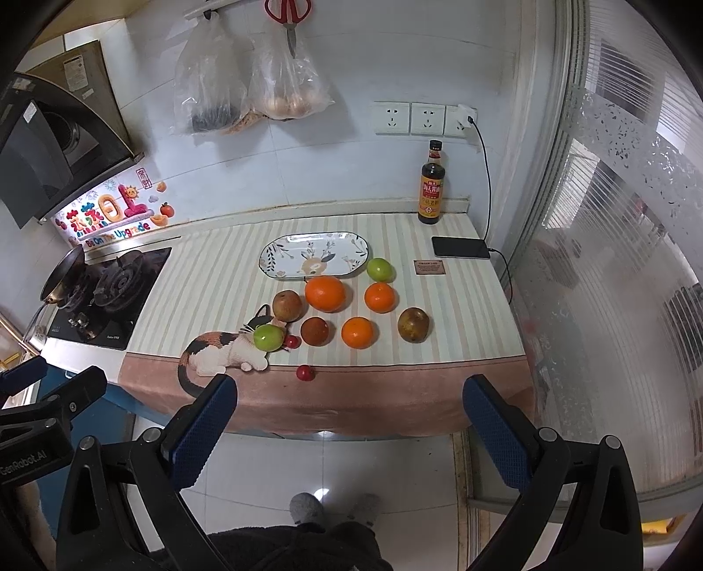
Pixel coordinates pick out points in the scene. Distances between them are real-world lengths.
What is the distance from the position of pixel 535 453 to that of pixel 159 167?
968 mm

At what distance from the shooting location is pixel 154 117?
47.7 cm

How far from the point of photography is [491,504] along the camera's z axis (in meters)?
0.65

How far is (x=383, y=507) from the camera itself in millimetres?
905

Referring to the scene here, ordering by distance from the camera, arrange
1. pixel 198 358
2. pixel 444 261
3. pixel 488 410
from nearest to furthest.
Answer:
pixel 488 410
pixel 198 358
pixel 444 261

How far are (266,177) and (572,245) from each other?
81.0cm

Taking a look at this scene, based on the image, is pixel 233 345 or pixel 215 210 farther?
pixel 215 210

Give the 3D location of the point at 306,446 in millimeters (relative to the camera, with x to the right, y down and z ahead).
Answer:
(-200, 674, 1104)

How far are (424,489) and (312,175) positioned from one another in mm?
1278

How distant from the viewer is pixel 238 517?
34.39 inches

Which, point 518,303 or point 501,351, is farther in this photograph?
point 518,303

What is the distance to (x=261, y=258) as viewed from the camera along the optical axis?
2.206 feet

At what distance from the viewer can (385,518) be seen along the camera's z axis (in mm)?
873

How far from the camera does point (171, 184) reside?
674mm

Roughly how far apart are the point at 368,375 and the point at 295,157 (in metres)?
0.58

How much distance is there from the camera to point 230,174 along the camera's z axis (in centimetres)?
67.9

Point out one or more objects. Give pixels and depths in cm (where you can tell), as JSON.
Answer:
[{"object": "glass door", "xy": [615, 264]}, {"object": "empty oval patterned plate", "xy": [281, 266], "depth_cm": 67.6}]

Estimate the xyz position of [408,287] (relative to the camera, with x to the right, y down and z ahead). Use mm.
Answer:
(136, -26, 614)
